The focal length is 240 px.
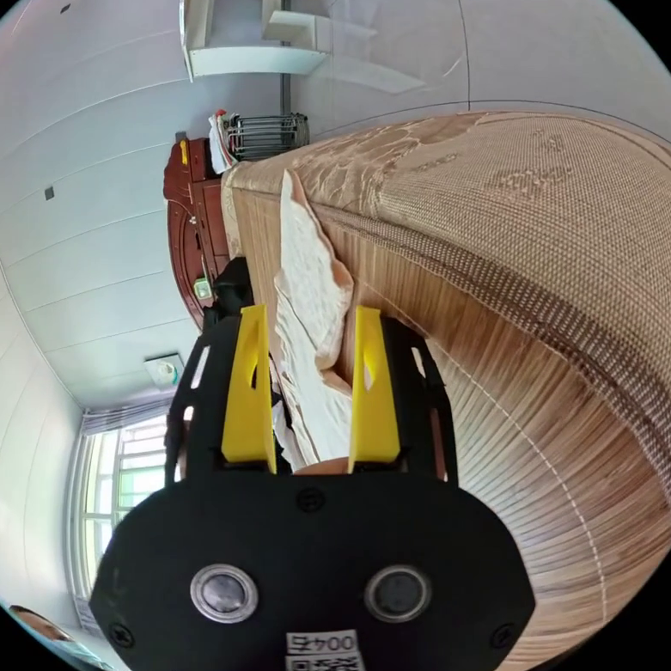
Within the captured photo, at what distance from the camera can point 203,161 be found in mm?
1419

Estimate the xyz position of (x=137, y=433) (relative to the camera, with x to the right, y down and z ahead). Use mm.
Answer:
(-2646, 1392, 2430)

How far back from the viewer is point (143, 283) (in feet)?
6.442

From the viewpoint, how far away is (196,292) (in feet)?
7.094

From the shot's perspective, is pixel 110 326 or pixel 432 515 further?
pixel 110 326

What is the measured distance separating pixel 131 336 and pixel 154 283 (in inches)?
30.05

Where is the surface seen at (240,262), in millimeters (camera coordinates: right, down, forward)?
(-737, -569, 1734)

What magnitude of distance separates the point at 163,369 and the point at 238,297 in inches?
73.72

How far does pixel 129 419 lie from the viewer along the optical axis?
2.411m

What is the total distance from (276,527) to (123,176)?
106.53 inches

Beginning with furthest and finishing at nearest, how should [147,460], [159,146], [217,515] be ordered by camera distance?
[147,460]
[159,146]
[217,515]

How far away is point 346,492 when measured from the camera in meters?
0.049

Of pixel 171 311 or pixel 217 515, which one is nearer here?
pixel 217 515

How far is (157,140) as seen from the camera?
1.284m

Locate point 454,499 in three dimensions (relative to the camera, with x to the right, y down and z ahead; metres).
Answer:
(0.030, 0.040, 0.048)

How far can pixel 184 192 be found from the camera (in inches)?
61.14

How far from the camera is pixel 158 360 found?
248.7 centimetres

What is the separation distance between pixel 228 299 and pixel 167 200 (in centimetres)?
110.3

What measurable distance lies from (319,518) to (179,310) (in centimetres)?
286.3

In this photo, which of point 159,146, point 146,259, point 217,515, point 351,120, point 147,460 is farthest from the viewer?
point 147,460

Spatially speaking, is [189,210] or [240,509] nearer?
[240,509]

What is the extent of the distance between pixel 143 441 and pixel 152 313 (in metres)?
1.749

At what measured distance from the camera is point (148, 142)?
1.252m
